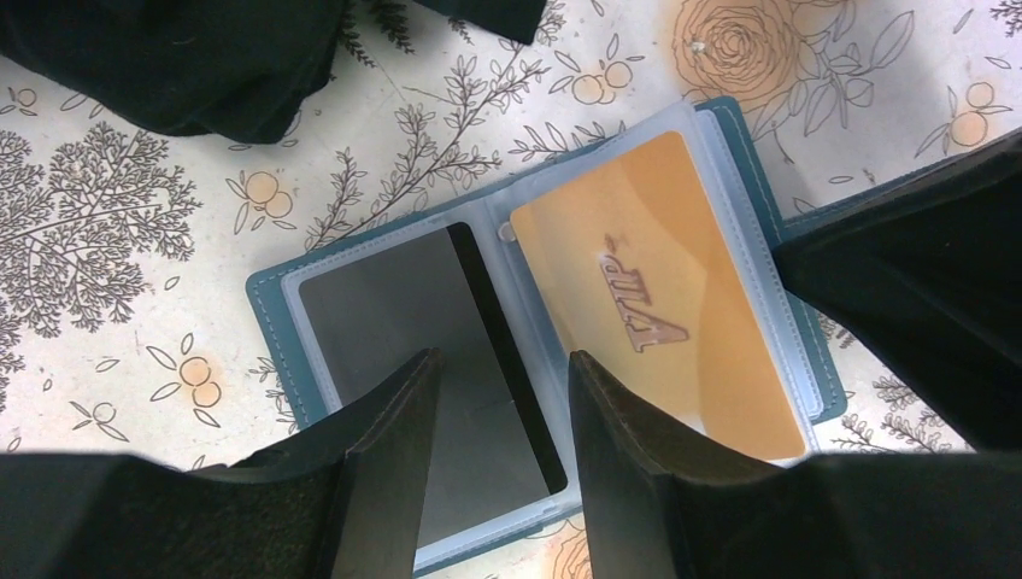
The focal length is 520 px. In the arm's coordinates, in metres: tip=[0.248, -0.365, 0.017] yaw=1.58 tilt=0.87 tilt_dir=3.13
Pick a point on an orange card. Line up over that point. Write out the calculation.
Orange card: pixel (651, 300)
Spot straight below the gripper: (505, 358)
Gap right in the picture ≈ 0.039 m
Gap up in the picture ≈ 0.017 m
Picture right, in the arm's axes = (cos(yaw), sin(yaw)) = (cos(1.58), sin(1.58)) = (-0.009, 1.000)
Picture up, in the arm's axes = (-sin(yaw), cos(yaw)) = (-1.000, -0.009)
Move = gap right · picture right + gap up · picture up = 0.039 · (-0.009, 1.000) + 0.017 · (-1.000, -0.009) = (-0.017, 0.039) m
New position = tip + move = (0.248, -0.365) + (-0.017, 0.039) = (0.231, -0.326) m
Distance to move = √((-0.017)² + 0.039²) = 0.043 m
Lined up already (within 0.02 m)? 0.043 ≥ 0.02, so no
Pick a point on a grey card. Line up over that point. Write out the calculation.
Grey card: pixel (375, 313)
Spot straight below the gripper: (505, 358)
Gap right in the picture ≈ -0.039 m
Gap up in the picture ≈ 0.013 m
Picture right, in the arm's axes = (cos(yaw), sin(yaw)) = (cos(1.58), sin(1.58)) = (-0.009, 1.000)
Picture up, in the arm's axes = (-sin(yaw), cos(yaw)) = (-1.000, -0.009)
Move = gap right · picture right + gap up · picture up = -0.039 · (-0.009, 1.000) + 0.013 · (-1.000, -0.009) = (-0.013, -0.039) m
New position = tip + move = (0.248, -0.365) + (-0.013, -0.039) = (0.235, -0.404) m
Distance to move = √((-0.013)² + (-0.039)²) = 0.041 m
Lined up already (within 0.02 m)? 0.041 ≥ 0.02, so no
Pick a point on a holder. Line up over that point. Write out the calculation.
Holder: pixel (272, 315)
Spot straight below the gripper: (505, 358)
Gap right in the picture ≈ -0.069 m
Gap up in the picture ≈ 0.013 m
Picture right, in the arm's axes = (cos(yaw), sin(yaw)) = (cos(1.58), sin(1.58)) = (-0.009, 1.000)
Picture up, in the arm's axes = (-sin(yaw), cos(yaw)) = (-1.000, -0.009)
Move = gap right · picture right + gap up · picture up = -0.069 · (-0.009, 1.000) + 0.013 · (-1.000, -0.009) = (-0.012, -0.069) m
New position = tip + move = (0.248, -0.365) + (-0.012, -0.069) = (0.236, -0.434) m
Distance to move = √((-0.012)² + (-0.069)²) = 0.070 m
Lined up already (within 0.02 m)? 0.070 ≥ 0.02, so no
